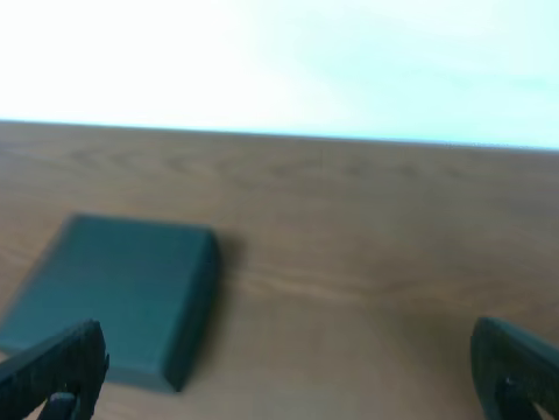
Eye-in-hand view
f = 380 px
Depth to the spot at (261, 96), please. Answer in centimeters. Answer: Approximately 70.5 centimeters
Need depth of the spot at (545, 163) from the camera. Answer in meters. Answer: Approximately 0.650 meters
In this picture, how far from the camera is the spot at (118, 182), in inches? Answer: Approximately 26.8 inches
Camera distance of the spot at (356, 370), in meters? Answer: Approximately 0.437 meters
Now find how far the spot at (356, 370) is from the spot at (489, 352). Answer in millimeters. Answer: Approximately 389 millimeters
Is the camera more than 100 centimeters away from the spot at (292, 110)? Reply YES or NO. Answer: NO
